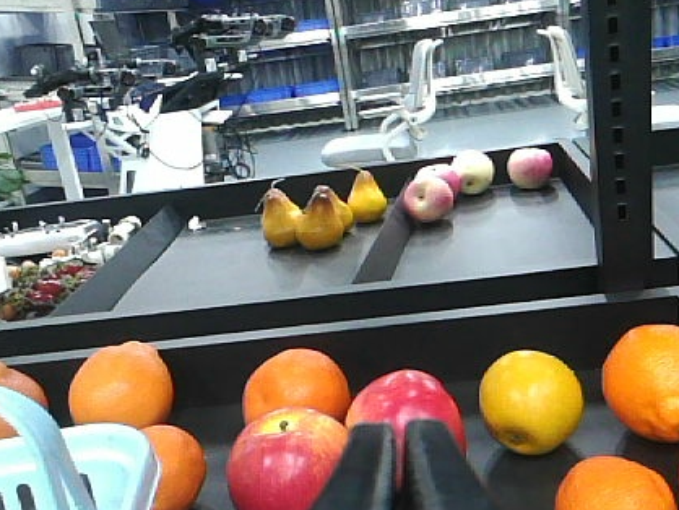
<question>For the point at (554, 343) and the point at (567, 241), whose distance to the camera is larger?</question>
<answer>The point at (567, 241)</answer>
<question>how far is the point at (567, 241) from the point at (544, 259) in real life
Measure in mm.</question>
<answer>85 mm</answer>
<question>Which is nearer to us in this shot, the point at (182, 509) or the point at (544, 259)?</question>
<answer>The point at (182, 509)</answer>
